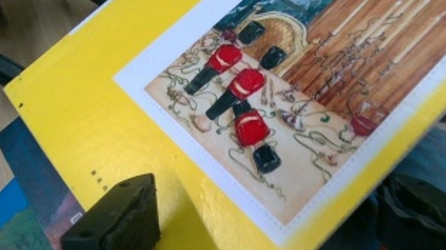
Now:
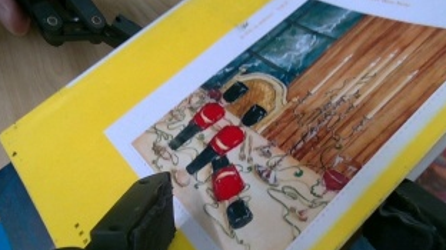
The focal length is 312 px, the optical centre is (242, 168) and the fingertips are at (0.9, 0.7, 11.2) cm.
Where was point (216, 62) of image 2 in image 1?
[227, 1]
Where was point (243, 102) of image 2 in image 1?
[261, 43]
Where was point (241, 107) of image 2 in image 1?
[259, 49]
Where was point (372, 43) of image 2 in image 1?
out of view
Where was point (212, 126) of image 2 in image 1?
[229, 69]
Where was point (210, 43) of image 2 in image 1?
out of view
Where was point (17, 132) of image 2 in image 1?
[22, 83]
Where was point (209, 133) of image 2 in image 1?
[227, 77]
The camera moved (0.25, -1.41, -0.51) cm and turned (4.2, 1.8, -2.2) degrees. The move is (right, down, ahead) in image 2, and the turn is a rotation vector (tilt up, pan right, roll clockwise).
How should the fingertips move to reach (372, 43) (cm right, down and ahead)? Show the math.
Same point in image 1: out of view, so can't triangulate
Estimated depth ≈ 11.1 cm
Right of the camera = (x - centre x) · depth / focal length = (372 - 242) · 11.1 / 312 = 4.6 cm
Down from the camera = (y - centre y) · depth / focal length = (43 - 168) · 11.1 / 312 = -4.4 cm
From the fingertips = (right, down, depth) - fingertips = (4.6, -4.4, 11.1) - (0.9, 0.7, 11.2) = (3.7, -5.1, -0.1) cm
Between the fingers? no
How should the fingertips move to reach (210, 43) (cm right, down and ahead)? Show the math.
Same point in image 1: out of view, so can't triangulate
Estimated depth ≈ 13.9 cm
Right of the camera = (x - centre x) · depth / focal length = (210 - 242) · 13.9 / 312 = -1.4 cm
Down from the camera = (y - centre y) · depth / focal length = (43 - 168) · 13.9 / 312 = -5.6 cm
From the fingertips = (right, down, depth) - fingertips = (-1.4, -5.6, 13.9) - (0.9, 0.7, 11.2) = (-2.3, -6.3, 2.7) cm
Between the fingers? no
